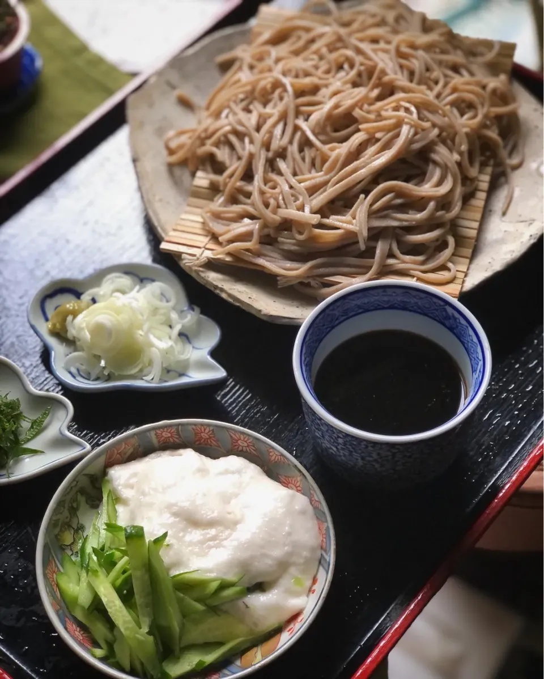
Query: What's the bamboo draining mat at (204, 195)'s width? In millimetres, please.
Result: 151 millimetres
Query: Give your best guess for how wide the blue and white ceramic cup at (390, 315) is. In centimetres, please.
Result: 7.9 centimetres wide.
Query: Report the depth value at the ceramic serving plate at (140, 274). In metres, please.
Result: Roughly 0.497 metres.
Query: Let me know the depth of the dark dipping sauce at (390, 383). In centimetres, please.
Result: Estimated at 43.4 centimetres.
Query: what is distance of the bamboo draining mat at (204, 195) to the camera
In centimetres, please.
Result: I'd say 52.7 centimetres.
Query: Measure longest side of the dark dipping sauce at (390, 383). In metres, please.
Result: Best guess, 0.063 metres.
